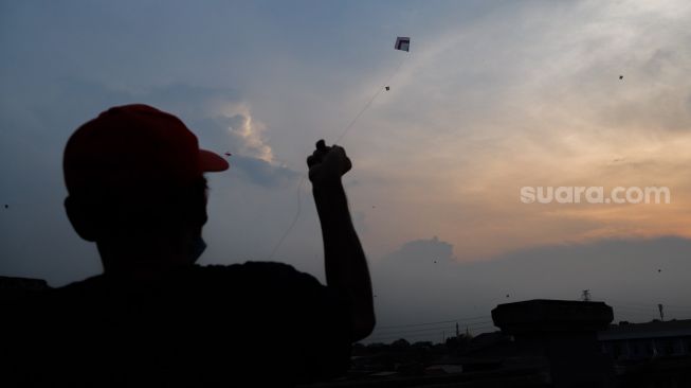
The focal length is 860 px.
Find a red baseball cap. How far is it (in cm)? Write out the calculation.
Position in the image: (134, 151)
Endpoints: (65, 153), (221, 157)
Apparent size = √((221 − 65)² + (157 − 153)²) = 156 px
Real size ≈ 24.0 cm
Distance = focal length × real size ÷ apparent size = 860 × 24.0 ÷ 156 = 132.3 cm
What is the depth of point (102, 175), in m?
1.30
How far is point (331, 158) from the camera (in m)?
1.52
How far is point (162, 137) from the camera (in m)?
1.32
